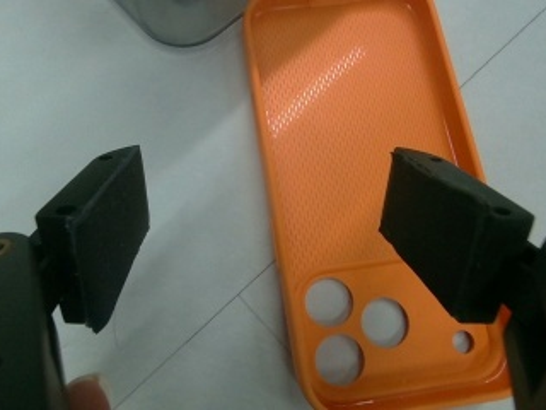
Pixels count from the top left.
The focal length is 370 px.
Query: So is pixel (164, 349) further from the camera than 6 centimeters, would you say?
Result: Yes
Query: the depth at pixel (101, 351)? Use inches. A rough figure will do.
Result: 5 inches
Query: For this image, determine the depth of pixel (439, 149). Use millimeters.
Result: 147 millimeters
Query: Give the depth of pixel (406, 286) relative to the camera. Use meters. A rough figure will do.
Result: 0.14 meters
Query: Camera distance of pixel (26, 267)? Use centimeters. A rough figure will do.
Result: 6 centimeters
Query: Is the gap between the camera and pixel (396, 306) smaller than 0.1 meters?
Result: No
